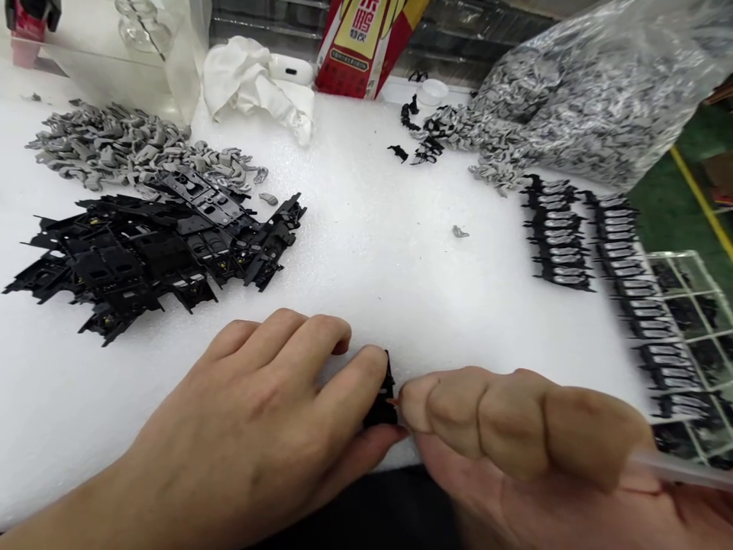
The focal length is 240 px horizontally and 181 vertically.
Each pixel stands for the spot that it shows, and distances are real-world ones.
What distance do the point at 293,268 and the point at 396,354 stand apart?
0.358 ft

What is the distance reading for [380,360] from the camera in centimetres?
13.6

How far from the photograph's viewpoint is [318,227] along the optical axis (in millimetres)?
183

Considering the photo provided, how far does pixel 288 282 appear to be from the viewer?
0.539 ft

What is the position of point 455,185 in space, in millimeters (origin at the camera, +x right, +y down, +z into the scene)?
(77, -107, 248)

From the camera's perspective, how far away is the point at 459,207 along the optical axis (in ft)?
0.796

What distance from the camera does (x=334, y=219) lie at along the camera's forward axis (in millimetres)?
191

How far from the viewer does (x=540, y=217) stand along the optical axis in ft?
0.878

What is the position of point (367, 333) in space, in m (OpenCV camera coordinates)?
(0.000, 0.055, 0.178)

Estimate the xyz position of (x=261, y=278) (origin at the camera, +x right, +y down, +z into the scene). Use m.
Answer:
(-0.067, 0.003, 0.145)

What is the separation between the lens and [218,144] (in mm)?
166

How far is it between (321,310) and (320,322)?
0.157 feet

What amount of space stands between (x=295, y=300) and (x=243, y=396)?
8.3 cm

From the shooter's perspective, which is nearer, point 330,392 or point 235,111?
point 330,392

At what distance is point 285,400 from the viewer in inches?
3.78

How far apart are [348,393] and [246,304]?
0.092 metres

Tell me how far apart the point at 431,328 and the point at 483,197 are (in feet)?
0.549

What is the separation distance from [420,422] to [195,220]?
0.192m

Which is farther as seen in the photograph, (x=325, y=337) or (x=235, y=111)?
(x=235, y=111)

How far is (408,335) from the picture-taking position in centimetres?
19.1
